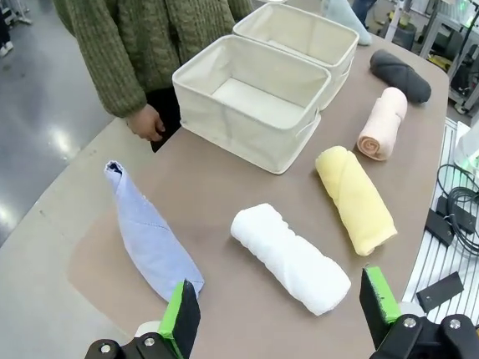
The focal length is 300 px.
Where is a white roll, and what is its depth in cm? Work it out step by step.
Location: (311, 277)
Edges: (239, 213), (339, 301)
Apparent size = sqrt((339 - 239)**2 + (301 - 213)**2) = 133 px
Physical size ~ 21.9 cm
Distance = focal length * physical size / apparent size = 300 * 21.9 / 133 = 49.4 cm
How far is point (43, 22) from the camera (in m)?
2.816
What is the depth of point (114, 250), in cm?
54.3
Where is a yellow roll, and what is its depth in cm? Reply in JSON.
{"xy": [365, 216], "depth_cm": 51.2}
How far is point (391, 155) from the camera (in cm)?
67.1
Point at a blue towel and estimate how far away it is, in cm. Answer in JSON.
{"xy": [165, 263], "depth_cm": 45.6}
